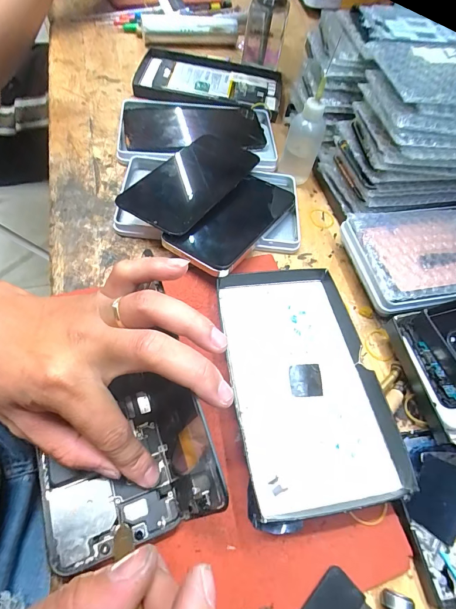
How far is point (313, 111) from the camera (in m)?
0.323
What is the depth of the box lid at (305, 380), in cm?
25.7
